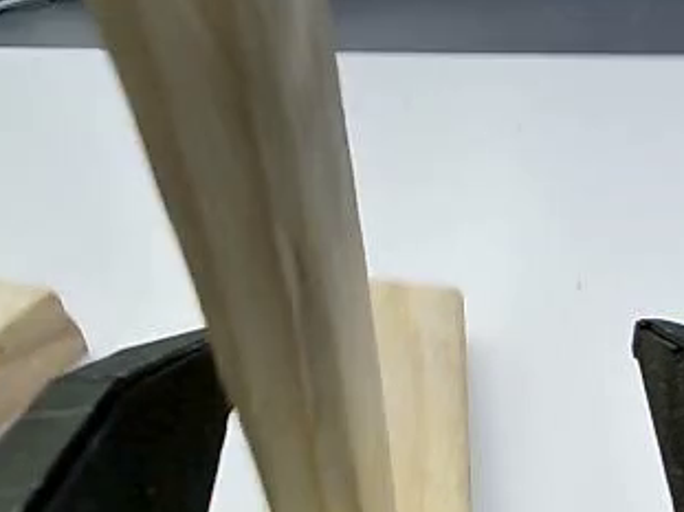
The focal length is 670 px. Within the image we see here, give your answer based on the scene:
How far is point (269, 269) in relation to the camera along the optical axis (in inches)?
2.00

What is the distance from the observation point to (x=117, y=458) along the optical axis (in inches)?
2.73

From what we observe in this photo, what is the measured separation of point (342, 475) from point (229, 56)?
0.120 feet

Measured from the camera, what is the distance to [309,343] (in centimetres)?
5.4

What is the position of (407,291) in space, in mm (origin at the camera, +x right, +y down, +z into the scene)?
(18, 9, 176)

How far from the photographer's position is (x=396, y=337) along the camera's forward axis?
0.528 feet

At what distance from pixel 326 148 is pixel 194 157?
0.035 ft

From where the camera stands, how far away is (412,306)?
17.0 cm

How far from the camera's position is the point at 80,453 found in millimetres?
64

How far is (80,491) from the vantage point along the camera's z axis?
0.205ft

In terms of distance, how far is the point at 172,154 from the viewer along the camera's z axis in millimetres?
48

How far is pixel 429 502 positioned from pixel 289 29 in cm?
9.3

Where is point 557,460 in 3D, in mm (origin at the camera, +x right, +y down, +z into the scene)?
(51, 49, 151)

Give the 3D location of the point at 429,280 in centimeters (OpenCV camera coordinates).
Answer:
(3.0, 0.8, 22.3)

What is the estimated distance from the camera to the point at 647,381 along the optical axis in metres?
0.095
